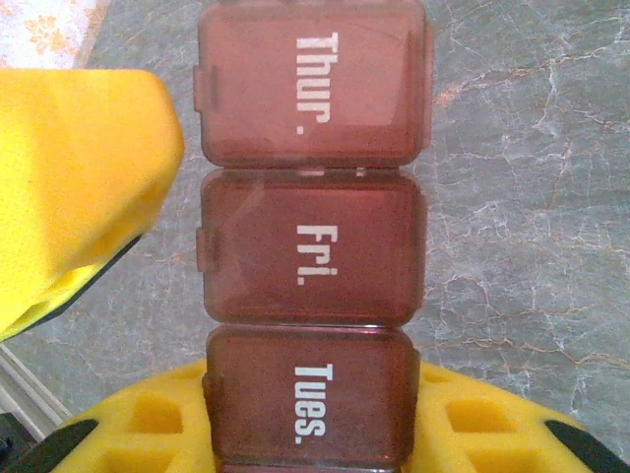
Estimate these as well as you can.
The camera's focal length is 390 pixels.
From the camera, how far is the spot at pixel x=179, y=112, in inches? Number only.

16.2

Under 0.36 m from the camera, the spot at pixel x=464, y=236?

Yes

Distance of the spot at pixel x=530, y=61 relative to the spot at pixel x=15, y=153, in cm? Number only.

27.0

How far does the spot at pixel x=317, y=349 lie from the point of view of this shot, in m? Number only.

0.070

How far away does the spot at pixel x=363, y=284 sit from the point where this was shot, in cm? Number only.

6.8

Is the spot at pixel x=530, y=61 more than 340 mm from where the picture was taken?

No

